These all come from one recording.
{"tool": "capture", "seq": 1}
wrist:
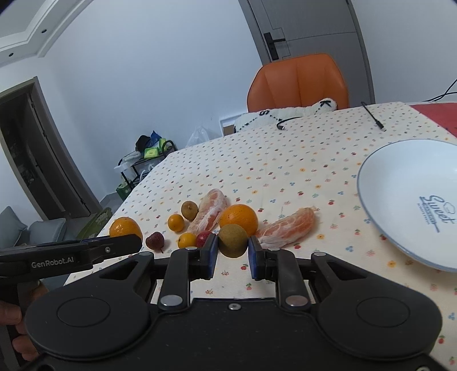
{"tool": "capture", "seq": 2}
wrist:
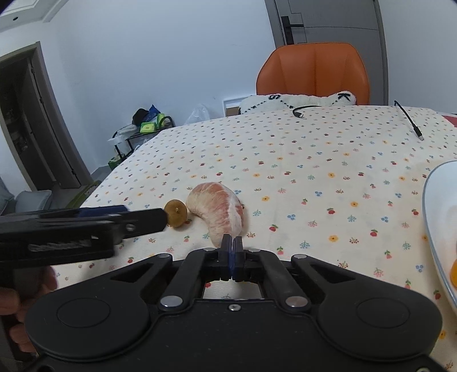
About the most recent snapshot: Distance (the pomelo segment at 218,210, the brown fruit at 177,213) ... 6 centimetres
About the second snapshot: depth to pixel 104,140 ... 212 centimetres
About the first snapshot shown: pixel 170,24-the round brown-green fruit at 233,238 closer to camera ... The round brown-green fruit at 233,238
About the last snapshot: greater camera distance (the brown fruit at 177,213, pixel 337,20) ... Pixel 337,20
